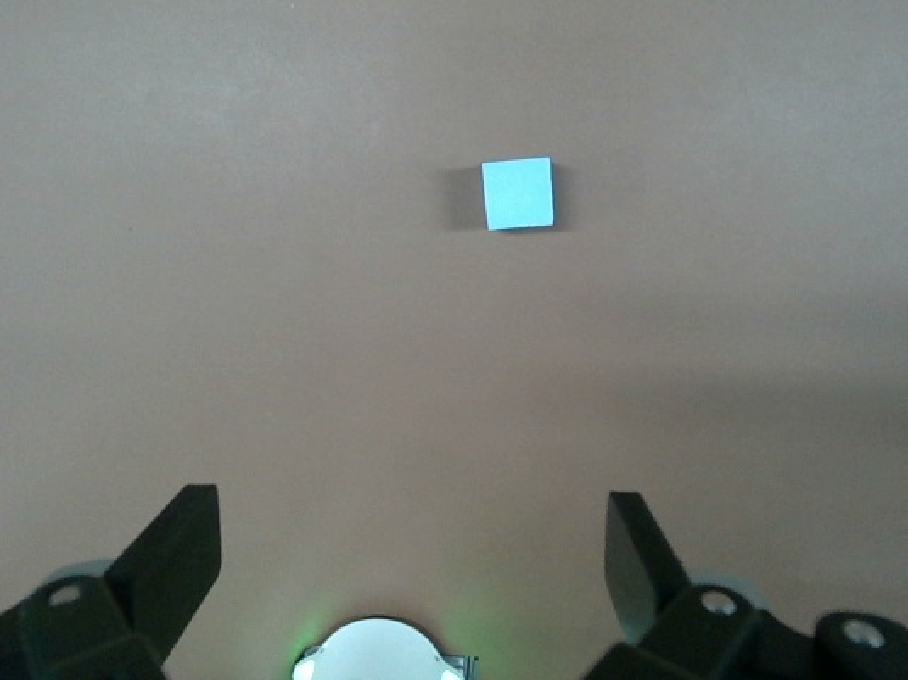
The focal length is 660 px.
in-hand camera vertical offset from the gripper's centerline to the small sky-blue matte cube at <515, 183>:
11.0cm up
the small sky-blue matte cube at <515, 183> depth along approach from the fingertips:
42.6cm
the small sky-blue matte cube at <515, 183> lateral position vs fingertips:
6.2cm right
